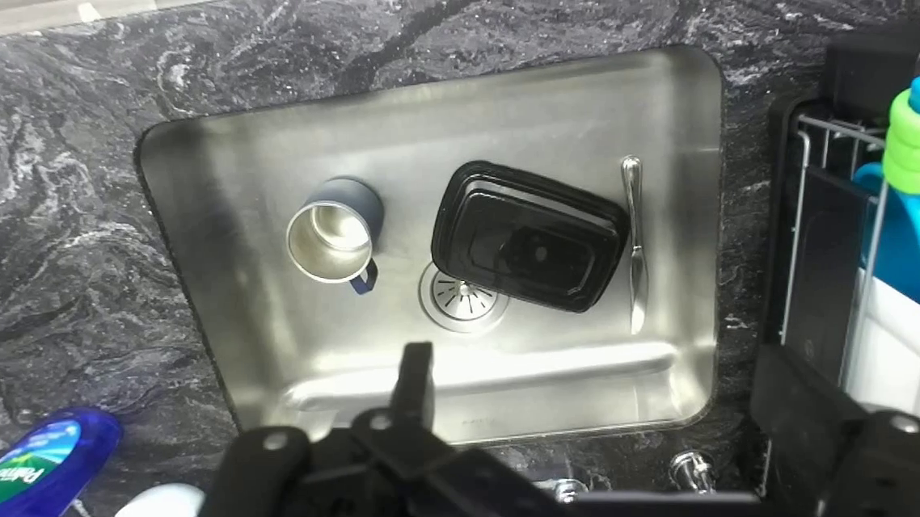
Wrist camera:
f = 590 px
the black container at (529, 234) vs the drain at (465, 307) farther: The drain
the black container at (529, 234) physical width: 14.4 cm
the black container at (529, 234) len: 21.9 cm
